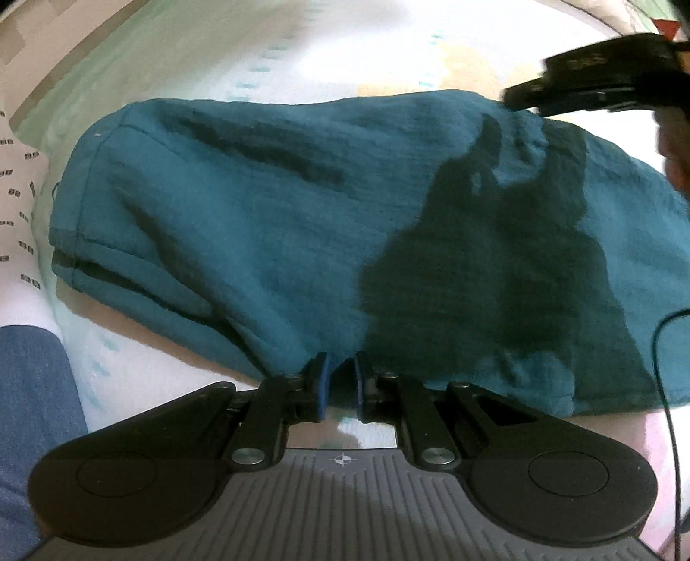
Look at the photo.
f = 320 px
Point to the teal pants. [268, 224]
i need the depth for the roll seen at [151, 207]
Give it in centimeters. not in view
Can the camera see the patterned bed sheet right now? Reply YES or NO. YES
